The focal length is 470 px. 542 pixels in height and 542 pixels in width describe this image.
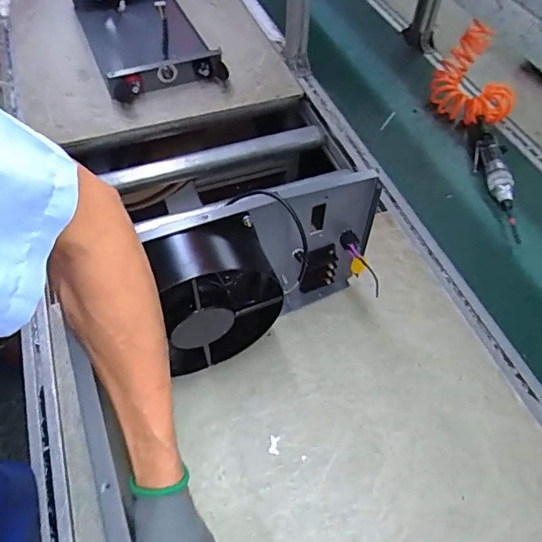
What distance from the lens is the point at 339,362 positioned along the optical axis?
685 mm

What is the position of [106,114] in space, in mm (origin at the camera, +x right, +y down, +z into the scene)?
(-355, -337, 1024)

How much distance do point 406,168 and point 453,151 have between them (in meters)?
0.11

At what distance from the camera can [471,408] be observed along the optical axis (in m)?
0.64

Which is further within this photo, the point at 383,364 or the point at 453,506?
the point at 383,364

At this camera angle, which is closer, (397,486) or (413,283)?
(397,486)

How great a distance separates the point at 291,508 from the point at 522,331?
0.44 meters

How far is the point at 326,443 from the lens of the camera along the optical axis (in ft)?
2.04

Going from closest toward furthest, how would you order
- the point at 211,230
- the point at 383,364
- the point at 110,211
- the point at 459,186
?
the point at 110,211 → the point at 211,230 → the point at 383,364 → the point at 459,186

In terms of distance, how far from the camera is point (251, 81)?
1094 mm

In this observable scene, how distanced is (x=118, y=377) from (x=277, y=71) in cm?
89.6

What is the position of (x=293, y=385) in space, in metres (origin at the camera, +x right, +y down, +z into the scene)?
(0.032, 0.161, 0.669)

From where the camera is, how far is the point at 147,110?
1.04m

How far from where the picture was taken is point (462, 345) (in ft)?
2.29

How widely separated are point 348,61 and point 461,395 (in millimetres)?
811

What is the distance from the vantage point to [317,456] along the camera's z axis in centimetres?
61.4

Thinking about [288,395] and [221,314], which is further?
[288,395]

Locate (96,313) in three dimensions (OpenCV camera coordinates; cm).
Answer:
(-13.6, 3.3, 36.9)

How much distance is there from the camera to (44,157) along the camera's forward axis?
302 millimetres

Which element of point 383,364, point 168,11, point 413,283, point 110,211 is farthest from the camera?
point 168,11

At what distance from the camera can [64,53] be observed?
112.5 cm

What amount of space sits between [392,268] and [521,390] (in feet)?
0.84

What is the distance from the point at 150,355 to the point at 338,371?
0.35 meters
